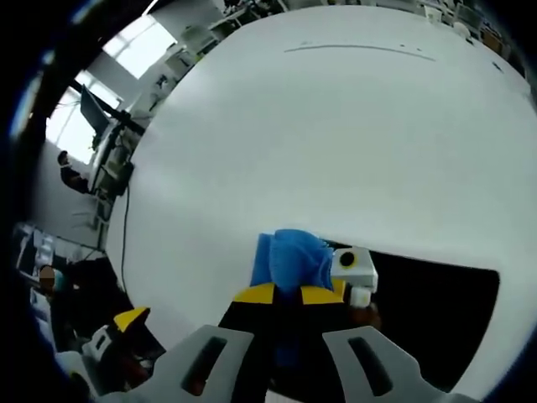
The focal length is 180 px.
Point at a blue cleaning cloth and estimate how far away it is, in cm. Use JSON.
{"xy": [294, 259], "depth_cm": 10.6}
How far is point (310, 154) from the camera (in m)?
0.167
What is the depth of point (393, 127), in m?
0.143
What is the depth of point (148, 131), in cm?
40.7
